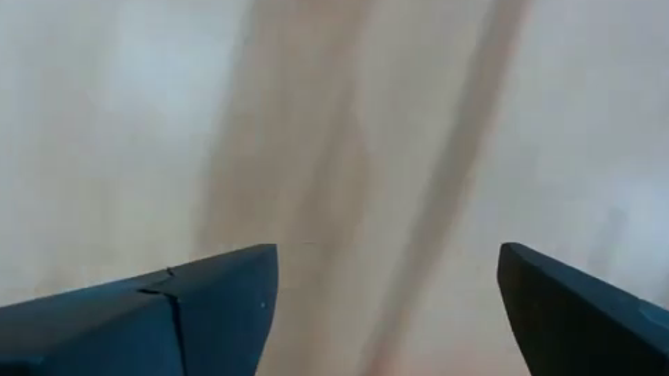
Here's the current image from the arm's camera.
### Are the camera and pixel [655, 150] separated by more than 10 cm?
Yes.

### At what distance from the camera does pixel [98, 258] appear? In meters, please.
Approx. 0.182 m.

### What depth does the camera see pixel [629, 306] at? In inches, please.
Approx. 2.8 in.

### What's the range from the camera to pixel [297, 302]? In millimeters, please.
Approx. 191 mm.

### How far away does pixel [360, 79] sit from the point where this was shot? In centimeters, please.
Approx. 18.0 cm.

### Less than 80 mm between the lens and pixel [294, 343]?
No.

